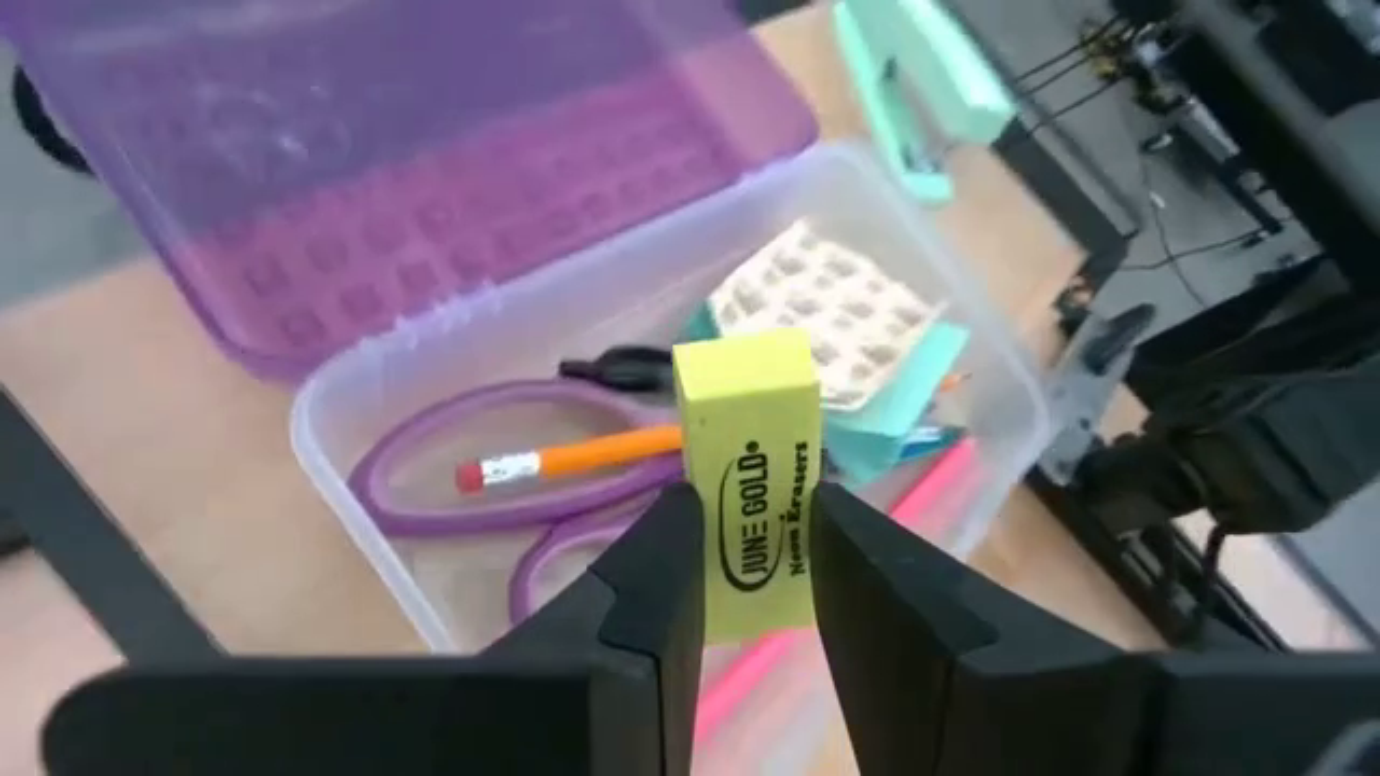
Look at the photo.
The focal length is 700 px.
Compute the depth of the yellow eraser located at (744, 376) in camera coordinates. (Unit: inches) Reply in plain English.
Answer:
Relative to the camera, the yellow eraser located at (744, 376) sits at a depth of 3.8 in.
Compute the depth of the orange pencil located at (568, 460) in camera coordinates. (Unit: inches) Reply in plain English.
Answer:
Relative to the camera, the orange pencil located at (568, 460) sits at a depth of 7.2 in.
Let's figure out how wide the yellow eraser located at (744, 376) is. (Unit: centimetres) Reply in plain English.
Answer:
A gripper closing on the yellow eraser located at (744, 376) needs an opening of about 1.7 cm.
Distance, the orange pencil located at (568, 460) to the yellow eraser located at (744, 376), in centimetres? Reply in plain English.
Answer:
The 3D distance between the orange pencil located at (568, 460) and the yellow eraser located at (744, 376) comes to 9.7 cm.
